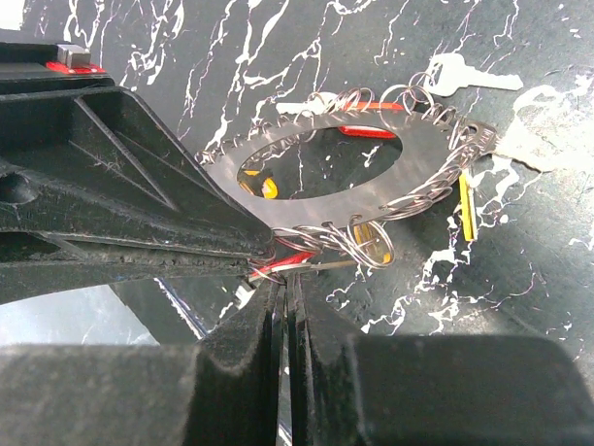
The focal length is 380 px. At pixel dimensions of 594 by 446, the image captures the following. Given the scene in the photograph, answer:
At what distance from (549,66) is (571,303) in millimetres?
128

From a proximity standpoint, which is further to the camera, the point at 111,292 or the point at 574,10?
the point at 111,292

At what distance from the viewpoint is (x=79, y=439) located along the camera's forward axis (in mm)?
28

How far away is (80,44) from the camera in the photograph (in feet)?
1.40

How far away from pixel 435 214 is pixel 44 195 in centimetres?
20.8

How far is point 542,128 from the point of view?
20.8 cm

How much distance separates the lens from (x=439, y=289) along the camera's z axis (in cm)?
23.9

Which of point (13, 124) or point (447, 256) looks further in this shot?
point (447, 256)

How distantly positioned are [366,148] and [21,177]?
0.21 metres

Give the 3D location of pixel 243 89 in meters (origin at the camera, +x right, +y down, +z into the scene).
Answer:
(-0.044, -0.108, 0.311)

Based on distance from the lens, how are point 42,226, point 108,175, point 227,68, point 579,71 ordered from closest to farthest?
point 42,226 < point 108,175 < point 579,71 < point 227,68

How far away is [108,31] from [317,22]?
0.831 feet

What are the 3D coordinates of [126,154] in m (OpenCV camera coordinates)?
(-0.055, -0.022, 0.122)

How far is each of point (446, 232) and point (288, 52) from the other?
174mm

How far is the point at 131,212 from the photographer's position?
0.11 m

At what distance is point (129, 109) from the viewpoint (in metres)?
0.14

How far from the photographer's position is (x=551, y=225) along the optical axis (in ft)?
0.68

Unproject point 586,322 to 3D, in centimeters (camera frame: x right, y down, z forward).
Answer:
(15.4, 5.3, 20.1)

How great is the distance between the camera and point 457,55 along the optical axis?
0.750ft

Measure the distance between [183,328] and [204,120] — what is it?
193 millimetres

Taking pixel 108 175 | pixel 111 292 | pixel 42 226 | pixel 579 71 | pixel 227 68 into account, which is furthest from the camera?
pixel 111 292

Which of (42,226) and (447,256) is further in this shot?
(447,256)

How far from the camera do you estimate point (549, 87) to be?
0.675 feet
